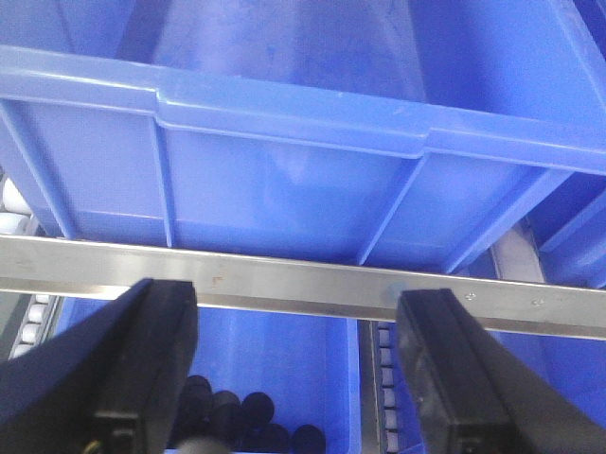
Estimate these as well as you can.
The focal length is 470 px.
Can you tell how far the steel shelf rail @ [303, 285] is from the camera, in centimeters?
35.0 cm
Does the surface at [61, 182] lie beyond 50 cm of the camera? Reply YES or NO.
NO
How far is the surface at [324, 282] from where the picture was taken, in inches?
13.7 in
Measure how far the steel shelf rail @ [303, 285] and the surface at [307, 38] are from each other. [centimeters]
28.8 cm
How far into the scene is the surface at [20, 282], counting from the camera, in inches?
14.6 in
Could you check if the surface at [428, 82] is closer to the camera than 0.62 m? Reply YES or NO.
YES
